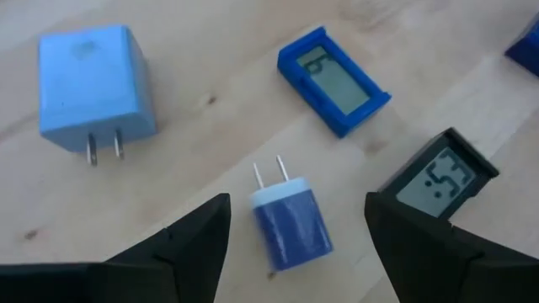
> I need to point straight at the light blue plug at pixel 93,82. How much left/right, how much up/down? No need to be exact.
Slide 0.10 m left and 0.04 m up.
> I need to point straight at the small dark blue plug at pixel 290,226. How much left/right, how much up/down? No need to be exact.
Slide 0.00 m left and 0.02 m down.
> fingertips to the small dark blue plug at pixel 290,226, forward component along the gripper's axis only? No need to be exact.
Still 0.01 m.
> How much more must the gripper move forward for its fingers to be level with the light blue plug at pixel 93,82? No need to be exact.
About 0.04 m, forward only.
